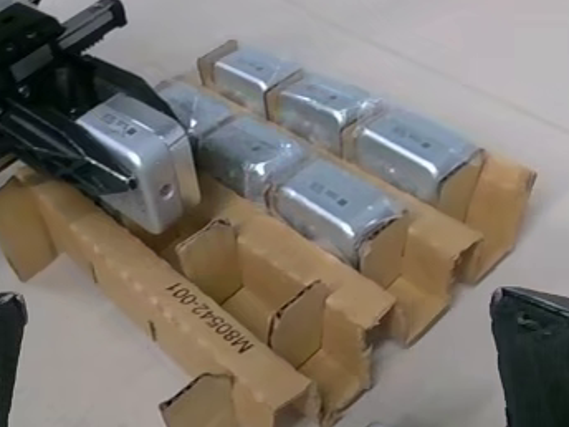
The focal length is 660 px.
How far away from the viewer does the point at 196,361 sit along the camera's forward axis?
0.766ft

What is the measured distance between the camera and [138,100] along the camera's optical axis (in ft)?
0.816

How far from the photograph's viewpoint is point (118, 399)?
0.258 metres

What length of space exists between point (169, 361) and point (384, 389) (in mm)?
88

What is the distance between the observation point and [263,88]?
1.056ft

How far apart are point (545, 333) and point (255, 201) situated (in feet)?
0.617

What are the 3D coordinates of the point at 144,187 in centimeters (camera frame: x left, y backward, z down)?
(4.9, -22.7, -0.9)

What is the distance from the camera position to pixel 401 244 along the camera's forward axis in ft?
0.826

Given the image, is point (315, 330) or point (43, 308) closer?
point (315, 330)

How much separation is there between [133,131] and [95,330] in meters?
0.100

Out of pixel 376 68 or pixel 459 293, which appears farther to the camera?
pixel 376 68

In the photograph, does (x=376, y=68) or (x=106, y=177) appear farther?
(x=376, y=68)

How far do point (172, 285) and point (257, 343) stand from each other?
0.044 meters

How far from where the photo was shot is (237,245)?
260 mm

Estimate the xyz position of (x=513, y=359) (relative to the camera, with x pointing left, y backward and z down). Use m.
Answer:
(-0.032, -0.096, 0.021)

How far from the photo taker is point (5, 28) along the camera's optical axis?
0.837ft

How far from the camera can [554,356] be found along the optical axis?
0.283 ft

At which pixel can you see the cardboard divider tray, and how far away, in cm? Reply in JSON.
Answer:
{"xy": [217, 341], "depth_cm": 22.2}
